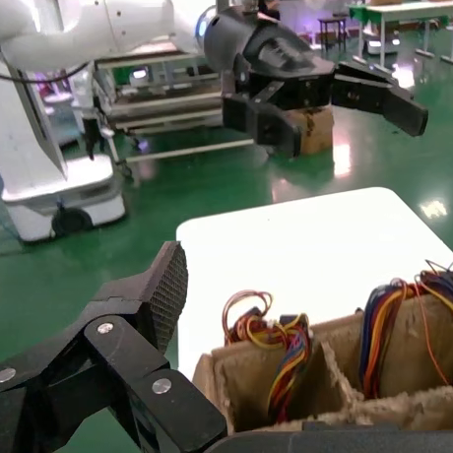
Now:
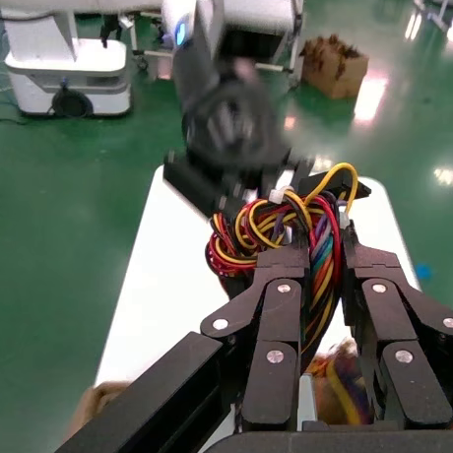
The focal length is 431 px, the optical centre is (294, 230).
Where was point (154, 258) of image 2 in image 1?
[199, 300]
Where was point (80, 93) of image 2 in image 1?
[76, 208]
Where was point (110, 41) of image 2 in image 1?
[96, 155]
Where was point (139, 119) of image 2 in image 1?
[135, 219]
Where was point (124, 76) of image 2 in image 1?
[114, 184]
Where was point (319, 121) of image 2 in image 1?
[304, 175]
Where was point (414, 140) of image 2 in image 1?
[396, 170]
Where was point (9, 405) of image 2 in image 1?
out of view
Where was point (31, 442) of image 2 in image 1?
out of view
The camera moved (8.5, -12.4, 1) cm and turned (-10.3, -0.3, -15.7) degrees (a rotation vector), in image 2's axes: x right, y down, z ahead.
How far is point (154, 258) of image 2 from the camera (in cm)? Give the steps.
Match in image 1: (199, 300)
Lens distortion: small
Without the rotation = (199, 300) rotated by (10.3, 0.3, 15.7) degrees = (197, 195)
Shift in y = 195 - 258 = -63 px
Pixels from centre = 195 - 230 = -35 px
Depth = (focal length * move down - pixels from centre * move ahead) / shift = (431 * (-12.4) - (-35) * 1) / (-63) = (-5344.4 - (-35)) / (-63) = -5309.4 / (-63) = 84.3 cm
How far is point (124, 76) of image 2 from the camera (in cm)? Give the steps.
Match in image 1: (114, 184)
Lens distortion: small
Without the rotation = (114, 184) rotated by (10.3, 0.3, 15.7) degrees = (139, 55)
Shift in y = 55 - 76 = -21 px
Pixels from centre = 55 - 230 = -175 px
Depth = (focal length * move down - pixels from centre * move ahead) / shift = (431 * (-12.4) - (-175) * 1) / (-21) = (-5344.4 - (-175)) / (-21) = -5169.4 / (-21) = 246.2 cm
